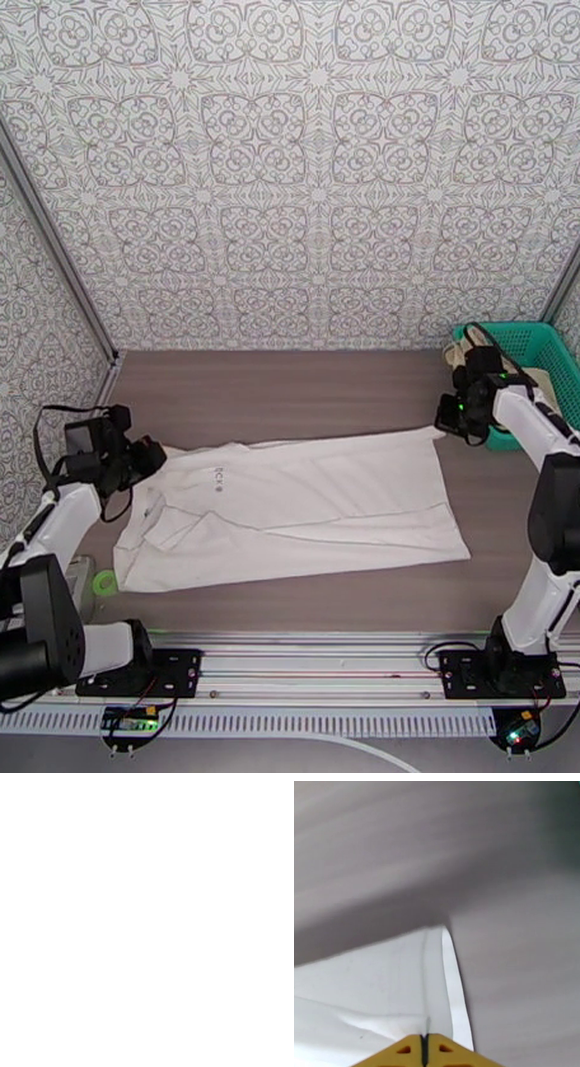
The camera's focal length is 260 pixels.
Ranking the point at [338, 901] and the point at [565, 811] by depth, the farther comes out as the point at [338, 901].
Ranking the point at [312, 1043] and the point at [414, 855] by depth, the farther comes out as the point at [312, 1043].
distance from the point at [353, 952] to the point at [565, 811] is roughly 7.7 inches
